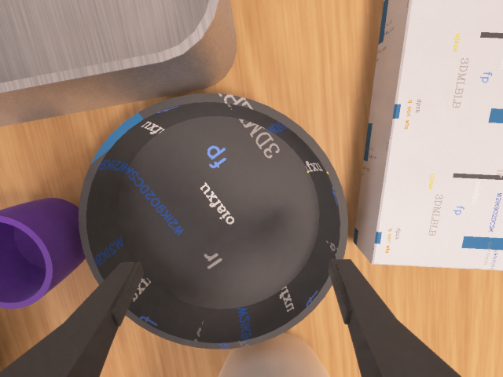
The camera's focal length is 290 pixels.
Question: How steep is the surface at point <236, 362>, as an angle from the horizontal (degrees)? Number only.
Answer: 79

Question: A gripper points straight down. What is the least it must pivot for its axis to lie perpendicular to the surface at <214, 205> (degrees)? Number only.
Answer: 0

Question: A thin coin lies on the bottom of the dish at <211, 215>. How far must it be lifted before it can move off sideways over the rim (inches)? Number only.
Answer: 0.9

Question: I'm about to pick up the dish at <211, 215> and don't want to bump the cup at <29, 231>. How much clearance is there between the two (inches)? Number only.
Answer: 0.3

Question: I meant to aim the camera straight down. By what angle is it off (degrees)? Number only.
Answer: 12

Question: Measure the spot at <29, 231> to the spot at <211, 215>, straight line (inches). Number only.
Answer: 3.4

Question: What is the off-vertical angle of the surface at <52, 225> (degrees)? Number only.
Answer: 1

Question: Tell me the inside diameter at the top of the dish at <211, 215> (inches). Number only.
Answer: 5.1

